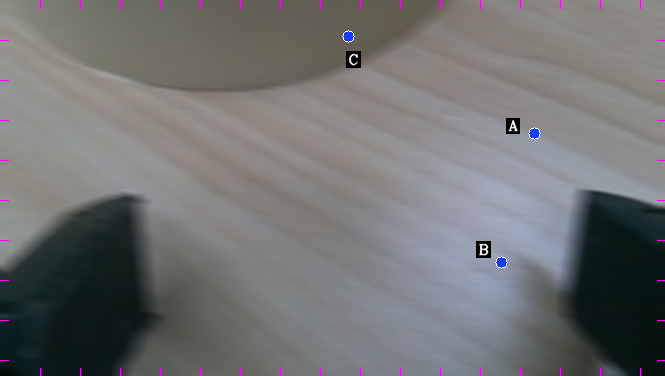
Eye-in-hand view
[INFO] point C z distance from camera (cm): 12.1
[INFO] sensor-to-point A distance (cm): 12.2
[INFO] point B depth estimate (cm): 10.7
